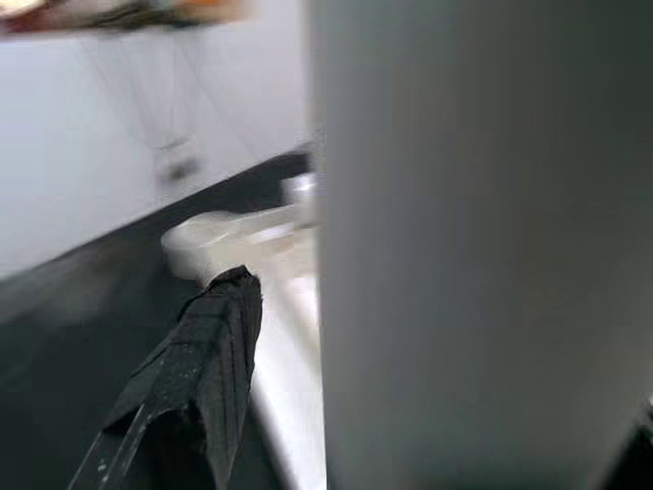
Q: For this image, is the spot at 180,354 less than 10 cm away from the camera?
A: Yes
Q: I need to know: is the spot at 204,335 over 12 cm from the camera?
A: No
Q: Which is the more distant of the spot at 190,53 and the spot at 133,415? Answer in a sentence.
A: Between the spot at 190,53 and the spot at 133,415, the greater distance from the camera belongs to the spot at 190,53.
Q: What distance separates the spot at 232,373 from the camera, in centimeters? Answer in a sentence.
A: From where the picture was taken, the spot at 232,373 is about 8 cm away.
